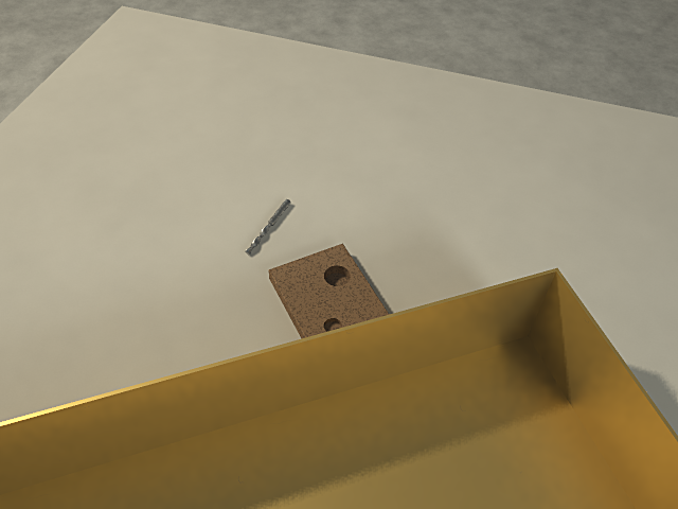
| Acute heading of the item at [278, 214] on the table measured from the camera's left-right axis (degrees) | 63 deg |
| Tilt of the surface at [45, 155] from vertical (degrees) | 90 deg |
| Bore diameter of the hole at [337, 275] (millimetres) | 17 millimetres |
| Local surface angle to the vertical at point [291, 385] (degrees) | 0 deg |
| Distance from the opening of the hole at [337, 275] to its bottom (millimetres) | 8 millimetres |
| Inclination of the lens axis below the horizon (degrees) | 50 deg |
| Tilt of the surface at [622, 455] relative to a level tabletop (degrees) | 90 deg |
